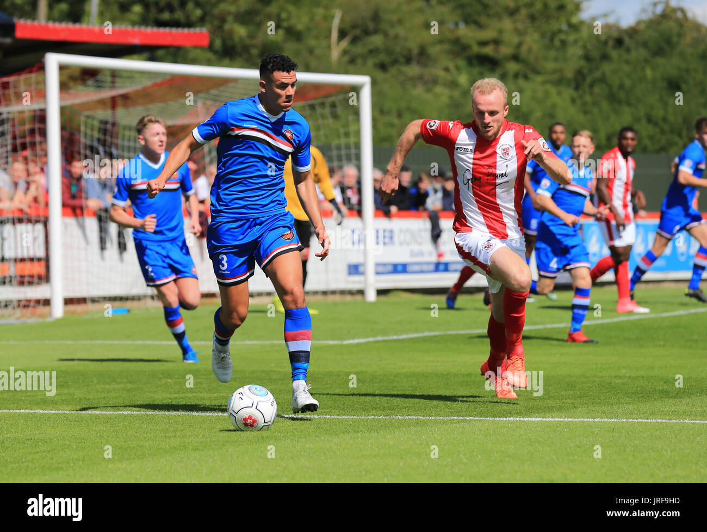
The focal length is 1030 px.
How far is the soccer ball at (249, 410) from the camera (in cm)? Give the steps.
Opposite edges: (227, 408), (277, 408)
Actual size ≈ 29.6 cm
Size in pixels = 277 - 227 = 50 px
Depth = focal length · actual size / size in pixels = 1030 · 29.6 / 50 = 609.8 cm
